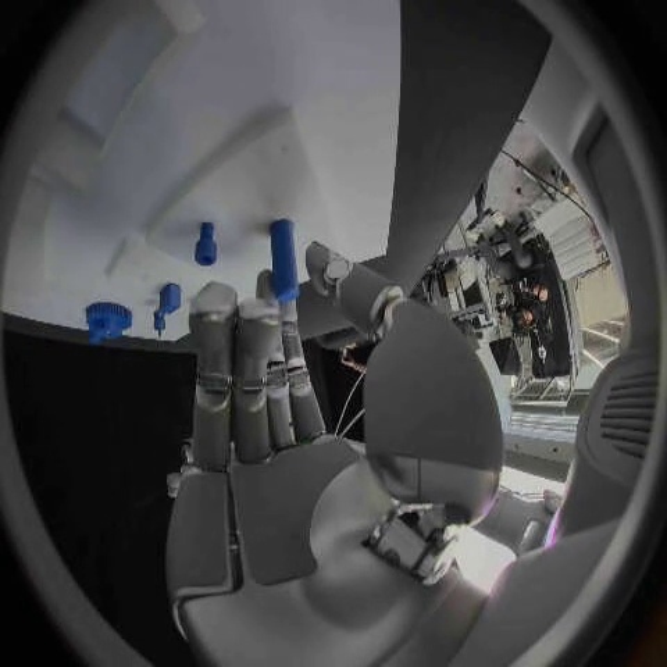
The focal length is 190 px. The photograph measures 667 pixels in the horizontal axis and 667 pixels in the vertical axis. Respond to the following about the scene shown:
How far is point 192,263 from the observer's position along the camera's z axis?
122 mm

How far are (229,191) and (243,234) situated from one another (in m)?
0.04

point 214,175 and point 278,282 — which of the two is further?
point 278,282

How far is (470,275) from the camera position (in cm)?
113.3

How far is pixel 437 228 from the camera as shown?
0.18m

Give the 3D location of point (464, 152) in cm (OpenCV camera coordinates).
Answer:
(9.6, -10.1, 8.7)

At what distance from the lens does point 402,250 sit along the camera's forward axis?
213 millimetres

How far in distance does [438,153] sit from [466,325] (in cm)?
147.3

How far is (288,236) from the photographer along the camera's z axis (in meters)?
0.11

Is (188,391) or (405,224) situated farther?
(188,391)

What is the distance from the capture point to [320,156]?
82 mm

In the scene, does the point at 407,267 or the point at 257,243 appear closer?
the point at 257,243

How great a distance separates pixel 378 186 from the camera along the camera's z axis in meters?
0.11

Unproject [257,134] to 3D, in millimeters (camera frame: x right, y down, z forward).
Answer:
(-31, -71, 62)

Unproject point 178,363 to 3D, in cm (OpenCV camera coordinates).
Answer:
(-40.2, 6.7, 40.5)

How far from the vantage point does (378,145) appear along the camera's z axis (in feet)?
0.27

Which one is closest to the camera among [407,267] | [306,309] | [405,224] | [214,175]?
[214,175]

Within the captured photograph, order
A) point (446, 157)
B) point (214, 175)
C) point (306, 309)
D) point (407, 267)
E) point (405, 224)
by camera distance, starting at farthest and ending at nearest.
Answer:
point (306, 309) > point (407, 267) > point (405, 224) > point (446, 157) > point (214, 175)

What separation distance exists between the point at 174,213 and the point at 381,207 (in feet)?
0.47

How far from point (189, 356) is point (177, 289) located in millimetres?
411

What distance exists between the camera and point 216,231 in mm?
103

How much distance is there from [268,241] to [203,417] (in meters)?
0.11

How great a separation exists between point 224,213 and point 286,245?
4.3 centimetres
